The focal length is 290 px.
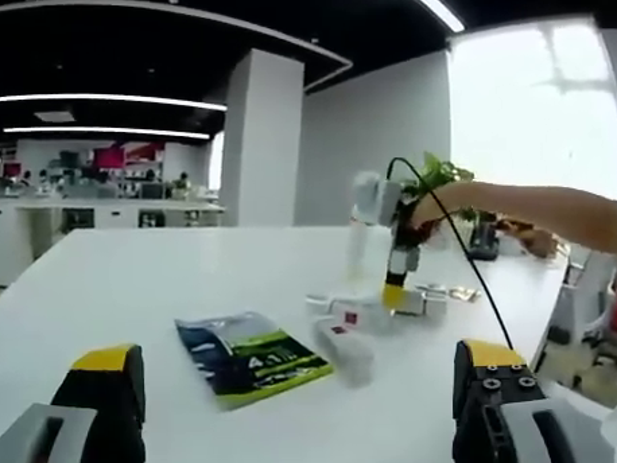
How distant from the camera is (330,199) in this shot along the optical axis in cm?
372.6

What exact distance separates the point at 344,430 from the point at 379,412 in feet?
0.121

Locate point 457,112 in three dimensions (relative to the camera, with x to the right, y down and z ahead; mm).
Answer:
(1395, -1075, 2219)

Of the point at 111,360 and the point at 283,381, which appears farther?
the point at 283,381

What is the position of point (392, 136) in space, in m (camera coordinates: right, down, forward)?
(0.912, -1.003, 2.852)

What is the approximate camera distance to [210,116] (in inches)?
186.21

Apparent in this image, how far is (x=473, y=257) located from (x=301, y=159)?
372.0 cm

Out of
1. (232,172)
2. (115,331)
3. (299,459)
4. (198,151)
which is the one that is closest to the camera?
(299,459)

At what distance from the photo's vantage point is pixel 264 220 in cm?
303.3

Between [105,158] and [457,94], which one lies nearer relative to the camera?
[457,94]

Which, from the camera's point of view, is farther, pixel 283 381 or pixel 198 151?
pixel 198 151

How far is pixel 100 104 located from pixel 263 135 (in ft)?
11.735

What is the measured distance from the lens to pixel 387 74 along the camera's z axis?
2.841 m

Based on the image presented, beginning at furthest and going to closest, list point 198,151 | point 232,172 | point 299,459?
point 198,151, point 232,172, point 299,459

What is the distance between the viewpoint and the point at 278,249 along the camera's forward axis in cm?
84.9

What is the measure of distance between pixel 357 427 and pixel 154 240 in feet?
2.717

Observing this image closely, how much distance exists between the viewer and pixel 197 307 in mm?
379

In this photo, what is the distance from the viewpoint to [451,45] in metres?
2.123

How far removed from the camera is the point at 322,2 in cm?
198.7

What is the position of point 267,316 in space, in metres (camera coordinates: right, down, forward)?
(-0.055, 0.117, 0.376)

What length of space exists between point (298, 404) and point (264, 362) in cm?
6.5

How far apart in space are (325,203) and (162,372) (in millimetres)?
3664

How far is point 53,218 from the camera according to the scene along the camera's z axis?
2249mm
